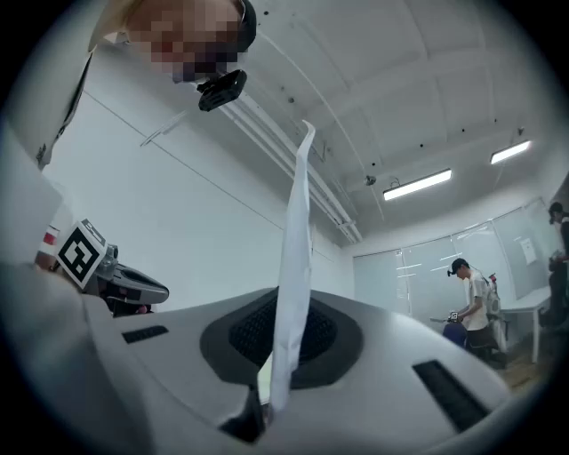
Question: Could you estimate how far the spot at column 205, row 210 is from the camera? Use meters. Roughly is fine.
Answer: I'd say 1.1 meters.

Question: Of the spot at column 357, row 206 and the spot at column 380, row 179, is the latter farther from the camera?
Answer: No.

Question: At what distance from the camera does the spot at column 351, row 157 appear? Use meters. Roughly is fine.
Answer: Roughly 2.4 meters from the viewpoint.

